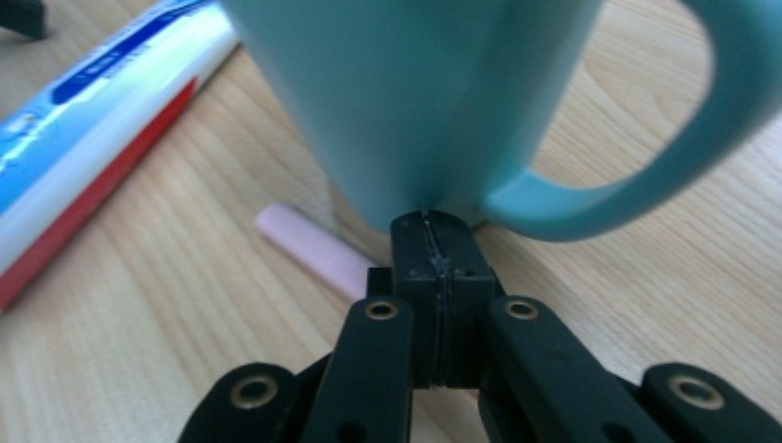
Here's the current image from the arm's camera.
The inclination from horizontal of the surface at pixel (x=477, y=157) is 84 degrees.
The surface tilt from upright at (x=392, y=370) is 52 degrees.
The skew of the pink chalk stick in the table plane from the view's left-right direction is 38 degrees.
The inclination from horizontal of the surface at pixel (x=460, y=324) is 44 degrees.
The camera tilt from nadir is 31 degrees.
